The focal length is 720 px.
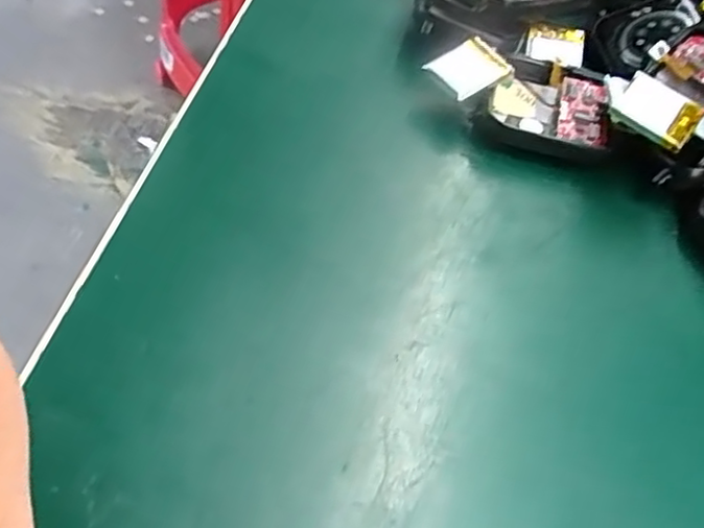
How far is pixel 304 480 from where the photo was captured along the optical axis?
0.495ft

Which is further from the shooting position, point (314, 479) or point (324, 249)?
point (324, 249)

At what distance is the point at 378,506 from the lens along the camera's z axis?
0.149 meters

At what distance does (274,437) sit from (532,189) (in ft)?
0.353

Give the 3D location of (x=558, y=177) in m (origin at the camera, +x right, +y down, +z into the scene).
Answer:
(0.061, -0.026, 0.213)

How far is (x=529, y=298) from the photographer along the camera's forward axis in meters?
0.190

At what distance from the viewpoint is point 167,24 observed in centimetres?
116.6

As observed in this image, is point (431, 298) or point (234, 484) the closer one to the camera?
point (234, 484)

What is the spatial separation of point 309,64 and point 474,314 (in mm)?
105

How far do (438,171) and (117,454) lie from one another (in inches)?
4.64

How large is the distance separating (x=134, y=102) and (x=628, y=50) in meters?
1.119

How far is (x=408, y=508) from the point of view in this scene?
5.92 inches

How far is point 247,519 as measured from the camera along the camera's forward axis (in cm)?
14.5

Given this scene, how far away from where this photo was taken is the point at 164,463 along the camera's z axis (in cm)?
15.0

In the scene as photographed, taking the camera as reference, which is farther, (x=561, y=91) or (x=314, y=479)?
(x=561, y=91)

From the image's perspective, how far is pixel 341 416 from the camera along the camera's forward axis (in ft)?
0.526

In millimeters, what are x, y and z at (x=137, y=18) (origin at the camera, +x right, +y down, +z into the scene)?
(-402, -460, 1345)

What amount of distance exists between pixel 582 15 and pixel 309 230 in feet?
0.428

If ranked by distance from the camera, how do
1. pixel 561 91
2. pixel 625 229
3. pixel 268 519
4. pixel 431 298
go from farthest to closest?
pixel 561 91 > pixel 625 229 > pixel 431 298 > pixel 268 519

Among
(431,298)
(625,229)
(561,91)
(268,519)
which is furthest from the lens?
(561,91)

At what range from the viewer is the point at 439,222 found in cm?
20.1

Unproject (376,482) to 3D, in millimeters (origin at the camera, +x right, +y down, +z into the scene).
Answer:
(5, 46, 152)
